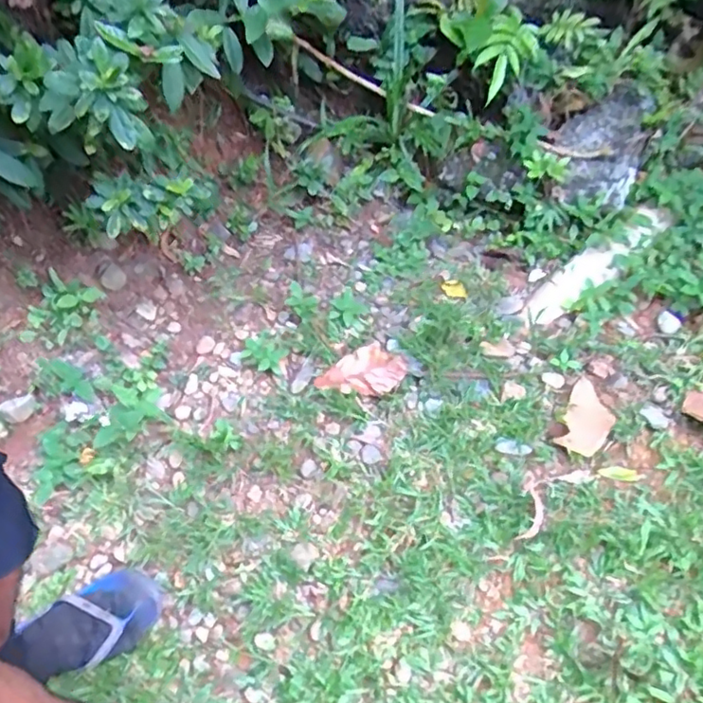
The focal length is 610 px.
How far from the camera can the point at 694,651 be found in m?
0.795

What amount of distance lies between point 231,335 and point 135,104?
1.517 ft

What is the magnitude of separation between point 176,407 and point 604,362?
2.428ft

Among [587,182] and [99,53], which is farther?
[587,182]

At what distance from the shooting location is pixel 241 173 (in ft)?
4.478

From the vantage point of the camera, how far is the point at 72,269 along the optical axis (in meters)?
1.188

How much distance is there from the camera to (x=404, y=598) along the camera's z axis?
2.875 ft

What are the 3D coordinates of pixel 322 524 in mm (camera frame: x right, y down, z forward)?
(-45, 266, 946)

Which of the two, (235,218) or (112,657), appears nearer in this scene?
(112,657)

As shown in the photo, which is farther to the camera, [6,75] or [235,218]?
[235,218]

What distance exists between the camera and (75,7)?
2.696ft

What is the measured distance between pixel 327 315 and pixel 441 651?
0.578 m

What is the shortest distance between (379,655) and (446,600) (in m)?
0.120

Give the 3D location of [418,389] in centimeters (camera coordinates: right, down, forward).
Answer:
(11.3, 6.5, 103.6)

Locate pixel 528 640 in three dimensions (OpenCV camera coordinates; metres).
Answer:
(0.242, 0.397, 0.842)

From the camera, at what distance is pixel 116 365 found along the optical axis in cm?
111.2

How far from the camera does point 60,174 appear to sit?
3.894 feet

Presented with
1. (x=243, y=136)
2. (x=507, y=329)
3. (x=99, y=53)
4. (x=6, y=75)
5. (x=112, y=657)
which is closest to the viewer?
(x=99, y=53)

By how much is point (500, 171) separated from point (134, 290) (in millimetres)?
748

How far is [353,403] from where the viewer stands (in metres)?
1.022

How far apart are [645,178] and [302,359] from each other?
737 millimetres

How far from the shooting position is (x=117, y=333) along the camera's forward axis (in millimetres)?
1149

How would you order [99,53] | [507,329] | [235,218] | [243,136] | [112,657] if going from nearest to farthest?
[99,53] → [112,657] → [507,329] → [235,218] → [243,136]
